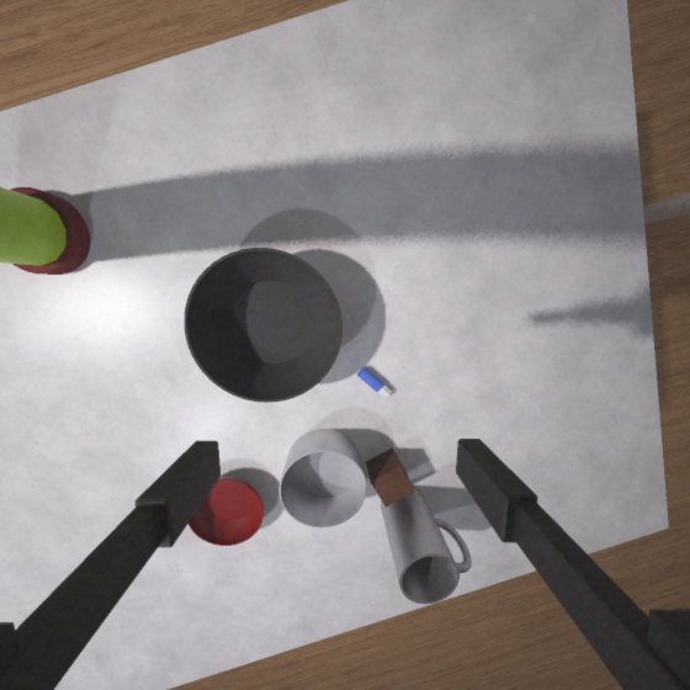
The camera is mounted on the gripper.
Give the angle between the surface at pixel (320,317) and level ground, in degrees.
roughly 55 degrees
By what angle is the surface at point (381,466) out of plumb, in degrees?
roughly 0 degrees
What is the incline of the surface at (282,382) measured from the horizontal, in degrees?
roughly 61 degrees
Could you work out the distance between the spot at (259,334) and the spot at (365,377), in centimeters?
roughly 14.6 centimeters
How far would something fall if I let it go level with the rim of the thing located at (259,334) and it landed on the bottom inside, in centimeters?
roughly 5.3 centimeters
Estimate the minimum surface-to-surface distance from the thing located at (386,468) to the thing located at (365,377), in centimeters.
roughly 8.1 centimeters
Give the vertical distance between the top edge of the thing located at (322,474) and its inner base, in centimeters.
roughly 4.8 centimeters
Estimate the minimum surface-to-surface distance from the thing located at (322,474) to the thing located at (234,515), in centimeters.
roughly 3.8 centimeters
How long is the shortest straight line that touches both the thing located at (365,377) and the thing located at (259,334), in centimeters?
roughly 5.9 centimeters
